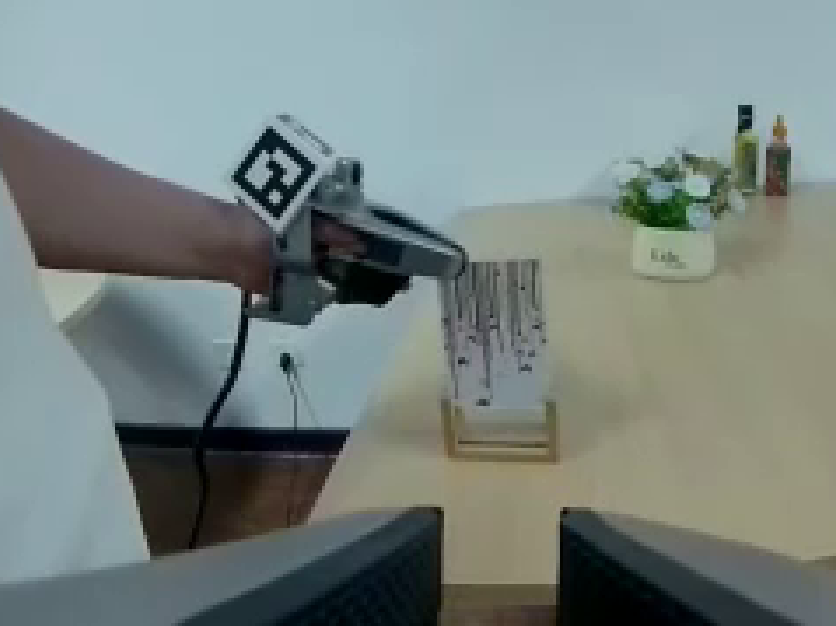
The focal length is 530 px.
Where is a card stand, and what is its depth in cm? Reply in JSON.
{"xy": [501, 449], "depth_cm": 44.9}
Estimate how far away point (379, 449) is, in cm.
47.5
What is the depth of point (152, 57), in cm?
114.7
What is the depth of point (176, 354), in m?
1.473
